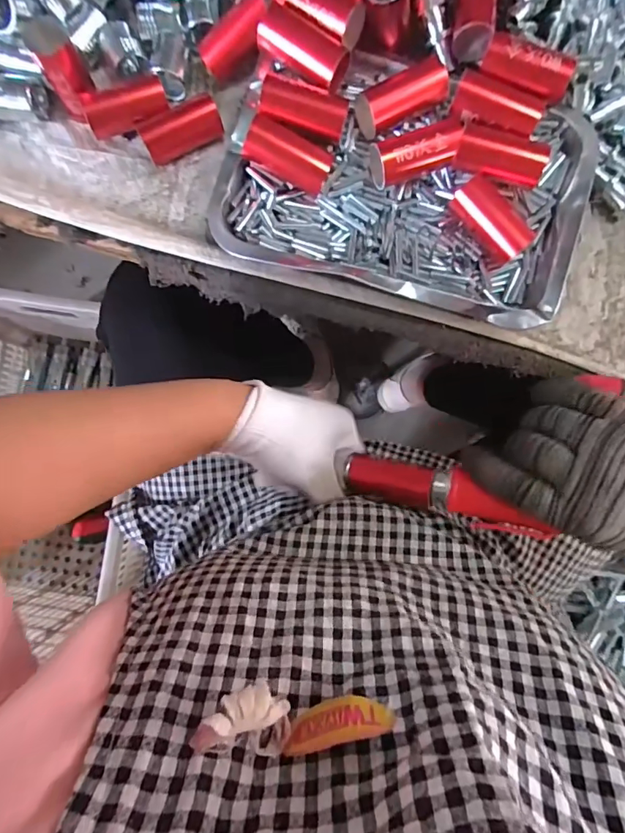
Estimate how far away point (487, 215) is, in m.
0.315
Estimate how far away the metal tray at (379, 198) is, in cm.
32.6
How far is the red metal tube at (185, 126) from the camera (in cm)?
34.3
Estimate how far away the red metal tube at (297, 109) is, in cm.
32.4
